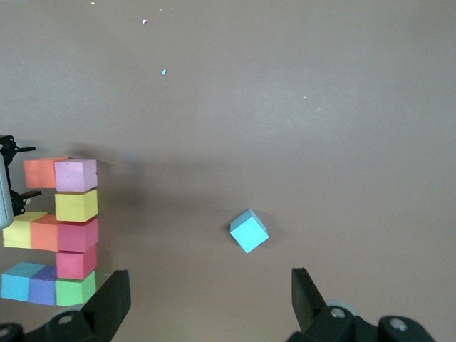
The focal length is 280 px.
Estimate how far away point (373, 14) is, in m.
0.56
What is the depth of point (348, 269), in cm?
64.5
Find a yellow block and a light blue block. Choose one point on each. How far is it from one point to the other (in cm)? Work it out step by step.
Yellow block: at (76, 206), depth ≈ 57.9 cm
Light blue block: at (247, 229), depth ≈ 57.5 cm
Offset in the image plane ≈ 36.4 cm
Depth offset = 57.9 - 57.5 = 0.4 cm
Total distance = sqrt(offset in the image plane^2 + depth offset^2) = sqrt(36.4^2 + 0.4^2) = 36.4 cm
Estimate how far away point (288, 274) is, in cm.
65.1
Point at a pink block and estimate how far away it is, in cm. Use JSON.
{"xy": [75, 265], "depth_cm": 60.0}
